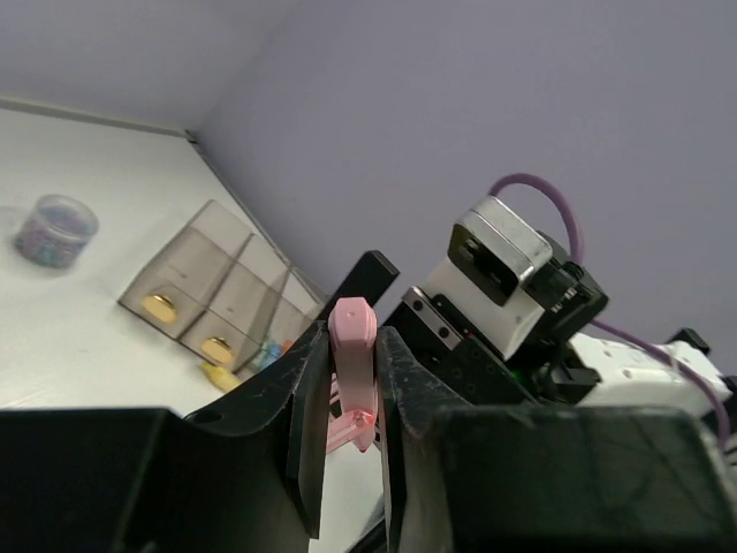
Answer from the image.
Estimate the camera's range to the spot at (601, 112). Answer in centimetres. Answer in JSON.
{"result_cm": 67.0}
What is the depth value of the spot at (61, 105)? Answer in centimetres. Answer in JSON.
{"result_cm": 66.1}
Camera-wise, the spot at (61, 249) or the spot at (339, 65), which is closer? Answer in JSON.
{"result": "spot at (61, 249)"}
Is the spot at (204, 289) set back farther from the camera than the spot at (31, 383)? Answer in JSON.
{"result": true}
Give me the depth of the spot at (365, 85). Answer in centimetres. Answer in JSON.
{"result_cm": 79.0}
